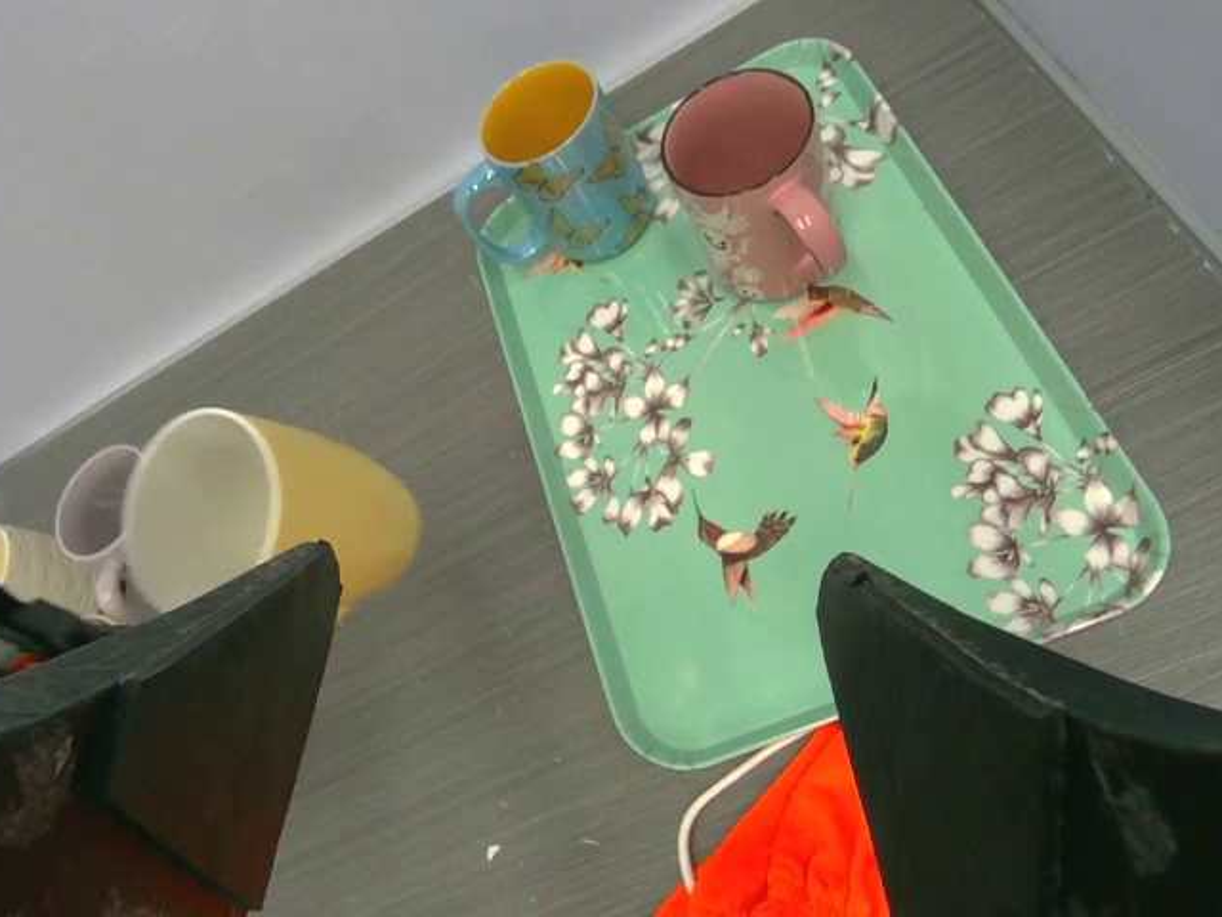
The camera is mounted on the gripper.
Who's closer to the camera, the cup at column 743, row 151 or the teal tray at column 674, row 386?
I'd say the cup.
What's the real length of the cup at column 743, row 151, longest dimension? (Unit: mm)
around 135 millimeters
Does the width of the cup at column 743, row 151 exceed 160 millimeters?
nope
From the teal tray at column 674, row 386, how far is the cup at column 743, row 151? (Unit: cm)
Looks like 15.3 centimeters.
